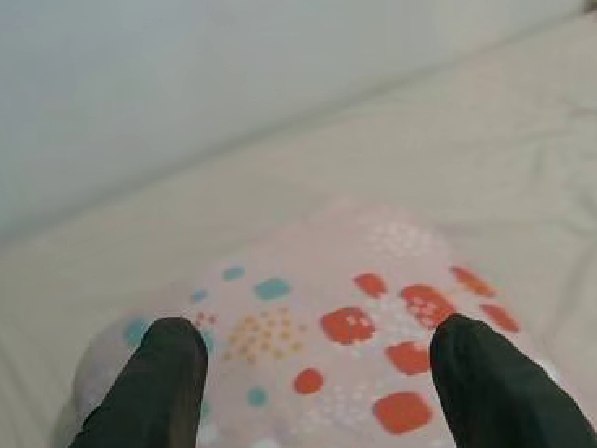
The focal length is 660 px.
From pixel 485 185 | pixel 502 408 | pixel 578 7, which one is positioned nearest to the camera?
pixel 502 408

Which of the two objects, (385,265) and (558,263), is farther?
(558,263)

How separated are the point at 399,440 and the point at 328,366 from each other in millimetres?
70

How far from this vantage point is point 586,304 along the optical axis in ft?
2.09

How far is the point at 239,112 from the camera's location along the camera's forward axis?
0.95 meters

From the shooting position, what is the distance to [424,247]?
52.4 cm

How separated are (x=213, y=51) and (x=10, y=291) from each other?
1.329 ft

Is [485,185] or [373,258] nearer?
[373,258]

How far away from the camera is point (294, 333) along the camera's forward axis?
0.44 m

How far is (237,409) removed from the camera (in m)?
0.40

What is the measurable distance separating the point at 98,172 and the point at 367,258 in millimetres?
499

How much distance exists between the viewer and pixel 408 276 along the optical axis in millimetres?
482

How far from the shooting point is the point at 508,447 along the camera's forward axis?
0.08 m

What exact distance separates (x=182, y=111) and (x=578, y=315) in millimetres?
552

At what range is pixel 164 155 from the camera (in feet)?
2.99

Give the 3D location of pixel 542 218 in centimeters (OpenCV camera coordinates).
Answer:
(27.0, -0.5, 75.8)

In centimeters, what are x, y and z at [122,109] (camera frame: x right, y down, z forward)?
(-22.9, -14.8, 85.8)

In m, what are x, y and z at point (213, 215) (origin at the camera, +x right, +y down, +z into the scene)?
(-0.107, -0.010, 0.824)

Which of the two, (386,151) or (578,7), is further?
(578,7)

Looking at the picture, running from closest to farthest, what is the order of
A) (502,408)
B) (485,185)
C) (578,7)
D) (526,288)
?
(502,408) < (526,288) < (485,185) < (578,7)

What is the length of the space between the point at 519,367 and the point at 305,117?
940 mm

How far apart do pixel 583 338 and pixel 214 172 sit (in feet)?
1.66

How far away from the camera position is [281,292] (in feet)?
1.57
